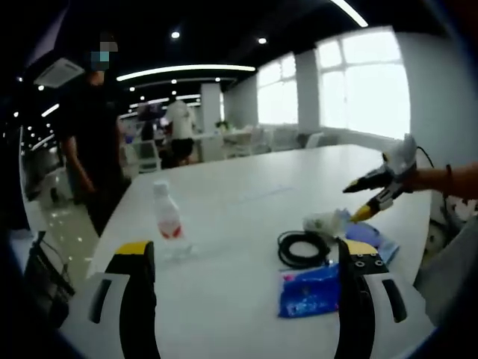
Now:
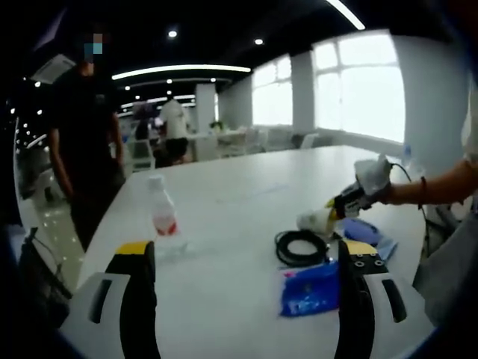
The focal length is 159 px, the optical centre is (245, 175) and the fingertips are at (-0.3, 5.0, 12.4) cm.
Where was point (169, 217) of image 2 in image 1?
[174, 222]
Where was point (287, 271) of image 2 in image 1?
[288, 274]
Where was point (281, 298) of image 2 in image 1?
[280, 300]
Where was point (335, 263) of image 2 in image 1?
[335, 265]
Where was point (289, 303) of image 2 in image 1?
[287, 305]
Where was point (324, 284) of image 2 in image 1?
[322, 287]
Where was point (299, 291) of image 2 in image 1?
[297, 293]
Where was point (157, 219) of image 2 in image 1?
[162, 223]
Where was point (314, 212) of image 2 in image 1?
[318, 215]
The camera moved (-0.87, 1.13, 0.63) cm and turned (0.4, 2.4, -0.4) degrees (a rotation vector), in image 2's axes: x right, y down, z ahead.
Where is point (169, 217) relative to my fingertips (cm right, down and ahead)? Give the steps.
Same point in image 1: (174, 222)
Lens distortion: too large to triangulate
Depth by eye ≈ 26.1 cm
Right of the camera ≈ -14.0 cm
Down from the camera ≈ 7.6 cm
Offset = (right, down, depth) - fingertips = (-14.0, 7.6, 26.1) - (-0.3, 5.0, 12.4) = (-13.7, 2.6, 13.7) cm
If I closed now, would that point be between the fingertips? no
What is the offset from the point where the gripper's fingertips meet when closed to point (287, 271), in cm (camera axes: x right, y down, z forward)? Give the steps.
Same point in image 1: (288, 274)
Lens distortion: too large to triangulate
Depth by eye ≈ 24.6 cm
Right of the camera ≈ 7.8 cm
Down from the camera ≈ 17.6 cm
Offset = (right, down, depth) - fingertips = (7.8, 17.6, 24.6) - (-0.3, 5.0, 12.4) = (8.1, 12.6, 12.2) cm
If I closed now, would that point be between the fingertips? no
